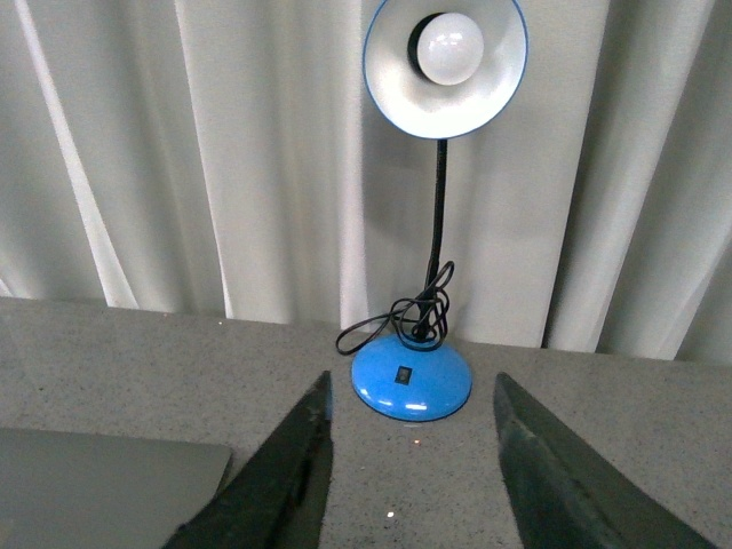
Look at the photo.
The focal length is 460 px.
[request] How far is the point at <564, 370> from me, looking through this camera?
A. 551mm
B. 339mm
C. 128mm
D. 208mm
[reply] A.
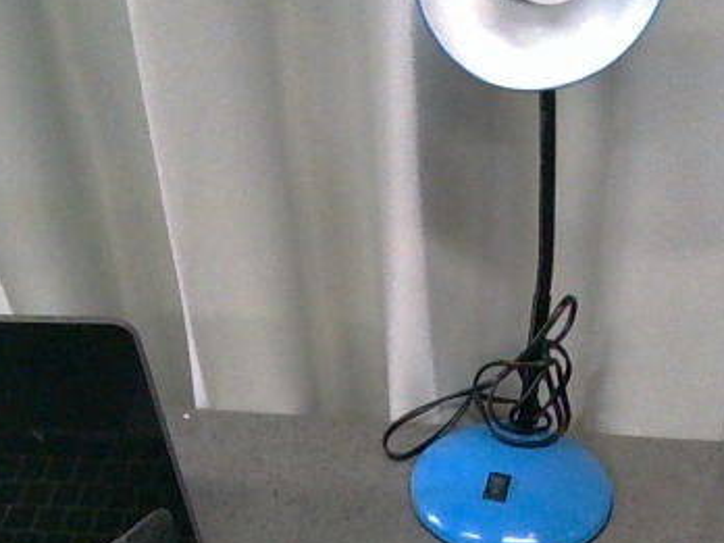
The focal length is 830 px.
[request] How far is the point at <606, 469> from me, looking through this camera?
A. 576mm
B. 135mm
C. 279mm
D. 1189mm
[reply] A.
